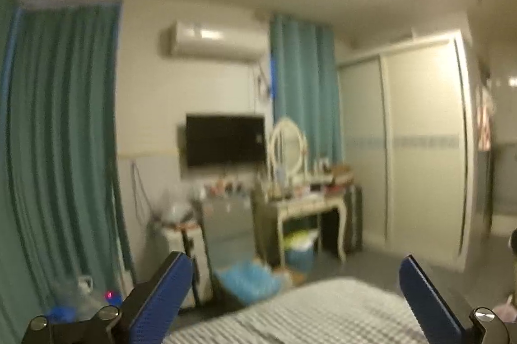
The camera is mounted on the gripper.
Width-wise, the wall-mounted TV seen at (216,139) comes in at 0.41 meters.
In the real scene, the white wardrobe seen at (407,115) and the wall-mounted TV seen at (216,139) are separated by 1.67 meters, point to point.
